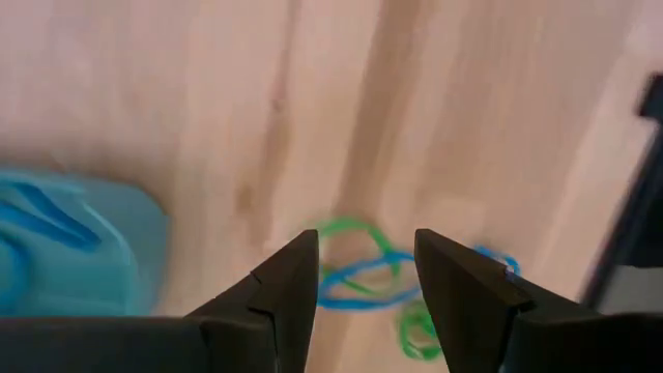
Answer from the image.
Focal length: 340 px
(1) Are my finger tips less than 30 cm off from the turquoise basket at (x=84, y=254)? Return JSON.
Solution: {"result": true}
